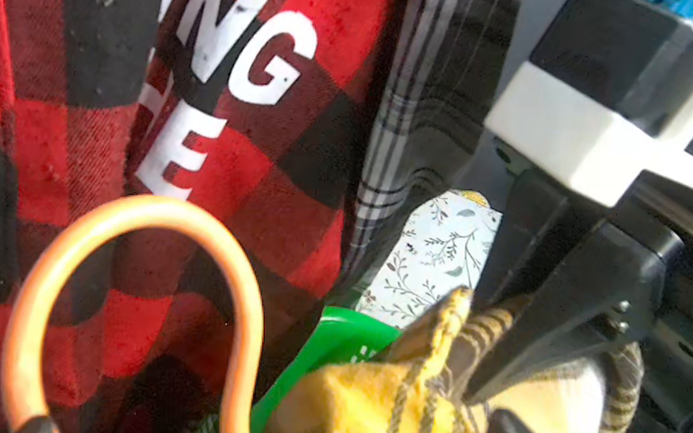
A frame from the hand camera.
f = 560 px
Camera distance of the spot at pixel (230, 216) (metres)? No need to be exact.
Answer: 0.23
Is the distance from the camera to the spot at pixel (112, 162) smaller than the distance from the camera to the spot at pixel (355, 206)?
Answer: yep
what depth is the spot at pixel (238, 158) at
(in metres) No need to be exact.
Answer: 0.21
